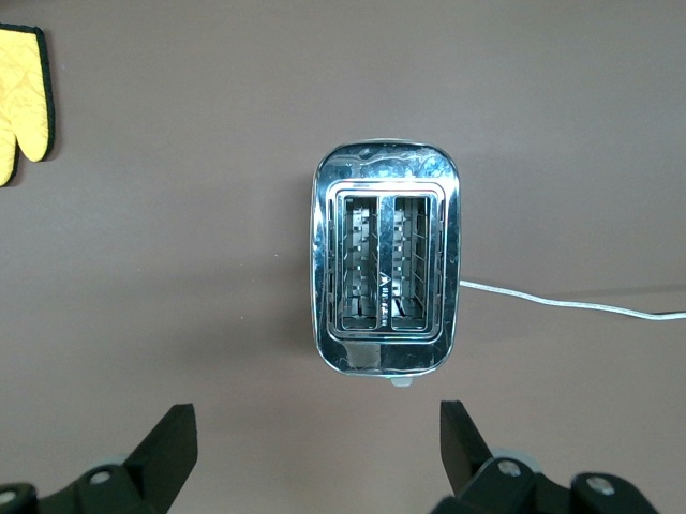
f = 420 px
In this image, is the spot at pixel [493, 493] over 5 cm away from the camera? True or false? True.
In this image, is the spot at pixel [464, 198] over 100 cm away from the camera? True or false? False.
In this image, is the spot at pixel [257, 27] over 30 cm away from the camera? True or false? True.
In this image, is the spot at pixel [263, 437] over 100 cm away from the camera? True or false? False.
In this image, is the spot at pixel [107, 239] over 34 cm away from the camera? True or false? True.
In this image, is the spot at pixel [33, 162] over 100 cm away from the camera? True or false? False.
